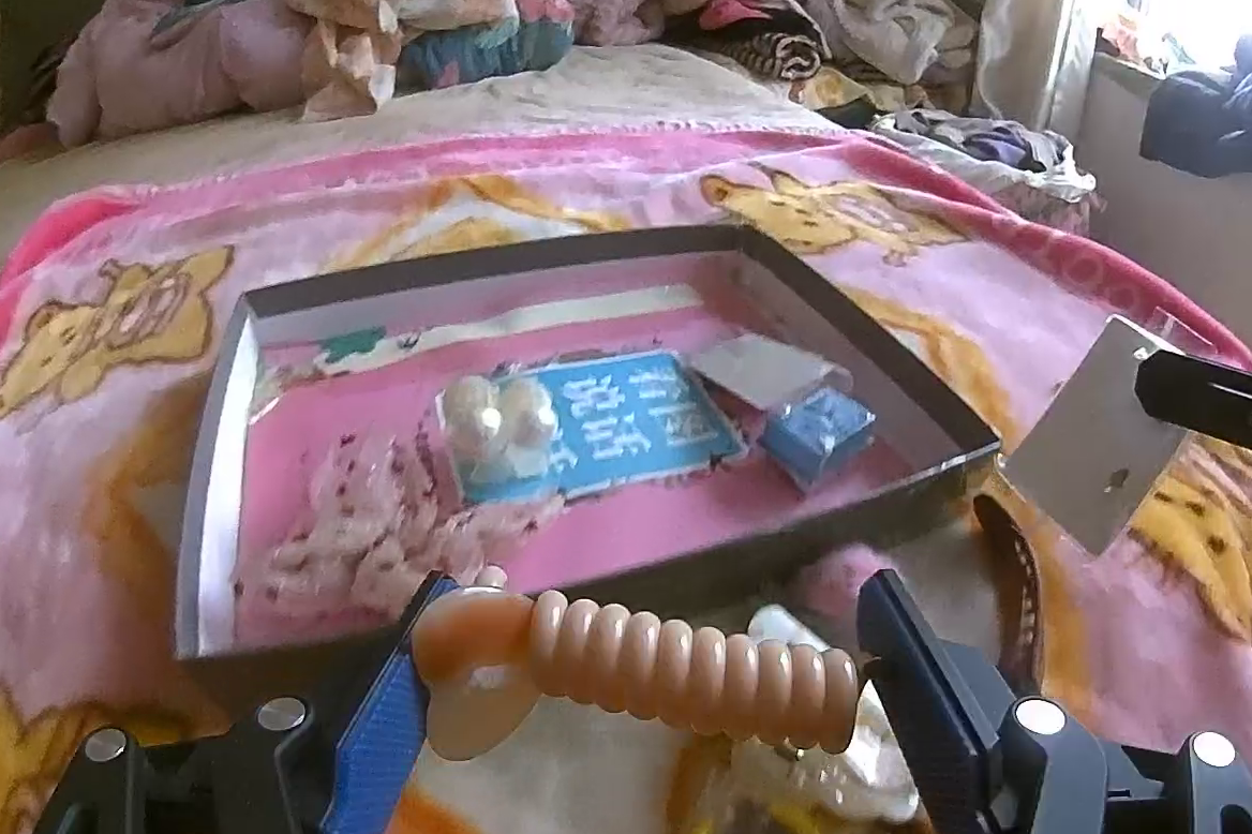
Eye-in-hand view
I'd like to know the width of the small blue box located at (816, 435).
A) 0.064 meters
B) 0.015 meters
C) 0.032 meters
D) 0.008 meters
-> C) 0.032 meters
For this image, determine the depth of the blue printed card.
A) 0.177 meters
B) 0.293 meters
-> B) 0.293 meters
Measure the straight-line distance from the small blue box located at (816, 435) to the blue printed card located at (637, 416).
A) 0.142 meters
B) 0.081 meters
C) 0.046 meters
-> B) 0.081 meters
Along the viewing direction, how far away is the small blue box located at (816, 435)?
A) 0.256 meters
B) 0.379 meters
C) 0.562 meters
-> A) 0.256 meters
